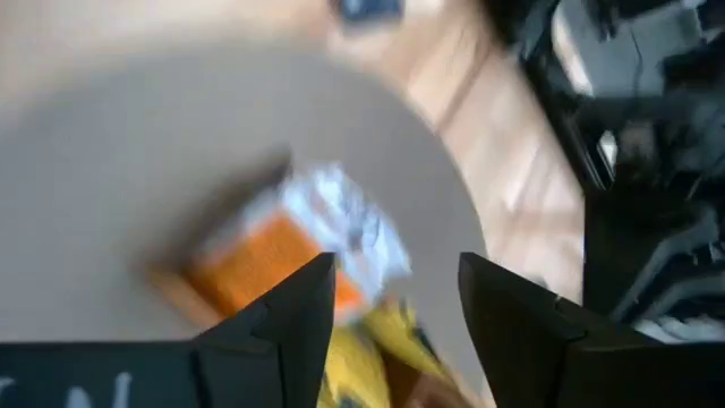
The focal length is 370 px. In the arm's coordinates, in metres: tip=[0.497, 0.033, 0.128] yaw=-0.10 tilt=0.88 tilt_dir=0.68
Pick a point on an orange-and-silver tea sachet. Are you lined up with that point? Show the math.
Orange-and-silver tea sachet: pixel (272, 252)
Where the gripper would land if lowered vertically: (238, 279)
Gap right in the image ≈ -0.011 m, after correcting for the viewing angle (in raw pixels, the point is right of the landing spot)
Gap up in the image ≈ 0.010 m
Image right, in the arm's axes = (cos(yaw), sin(yaw)) = (cos(-0.10), sin(-0.10)) = (0.995, -0.100)
Image up, in the arm's axes = (-sin(yaw), cos(yaw)) = (0.100, 0.995)
Move = gap right × image right + gap up × image up = -0.011 × (0.995, -0.100) + 0.010 × (0.100, 0.995) = (-0.010, 0.011) m
Target = tip + move = (0.497, 0.033) + (-0.010, 0.011) = (0.487, 0.044) m
Distance to move = √((-0.010)² + 0.011²) = 0.015 m
Lined up (within 0.02 m)? 0.015 < 0.02, so yes
